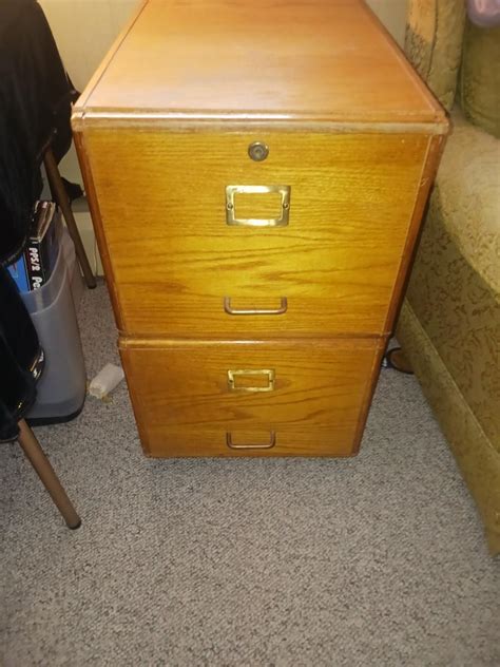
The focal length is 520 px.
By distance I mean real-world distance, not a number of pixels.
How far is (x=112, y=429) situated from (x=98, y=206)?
1.85 feet

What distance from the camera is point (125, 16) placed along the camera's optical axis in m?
1.07

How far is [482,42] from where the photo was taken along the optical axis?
867 millimetres

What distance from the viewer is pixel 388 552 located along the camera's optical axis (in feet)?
2.89

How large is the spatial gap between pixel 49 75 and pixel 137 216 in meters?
0.54

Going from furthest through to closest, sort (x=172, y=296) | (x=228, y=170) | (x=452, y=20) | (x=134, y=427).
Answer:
1. (x=134, y=427)
2. (x=452, y=20)
3. (x=172, y=296)
4. (x=228, y=170)

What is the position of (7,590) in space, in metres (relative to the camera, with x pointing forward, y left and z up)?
(0.83, 0.38, -0.41)

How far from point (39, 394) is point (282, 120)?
2.35ft

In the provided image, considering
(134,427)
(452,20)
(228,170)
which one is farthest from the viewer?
(134,427)

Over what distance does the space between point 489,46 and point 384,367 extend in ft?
2.12

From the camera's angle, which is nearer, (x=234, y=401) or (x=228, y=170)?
(x=228, y=170)

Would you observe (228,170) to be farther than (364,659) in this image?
No

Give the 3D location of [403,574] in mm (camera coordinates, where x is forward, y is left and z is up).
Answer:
(853, -250, -392)

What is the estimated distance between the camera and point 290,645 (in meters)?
0.77

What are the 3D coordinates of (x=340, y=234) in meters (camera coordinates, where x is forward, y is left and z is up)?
(0.65, -0.11, 0.12)

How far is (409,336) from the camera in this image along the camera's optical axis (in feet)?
3.52

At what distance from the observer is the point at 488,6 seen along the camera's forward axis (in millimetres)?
781

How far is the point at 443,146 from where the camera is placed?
1.91 ft

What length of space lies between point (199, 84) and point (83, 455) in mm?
714

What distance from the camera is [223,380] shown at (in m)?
0.82

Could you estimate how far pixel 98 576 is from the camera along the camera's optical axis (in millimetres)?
844

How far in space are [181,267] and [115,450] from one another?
496mm
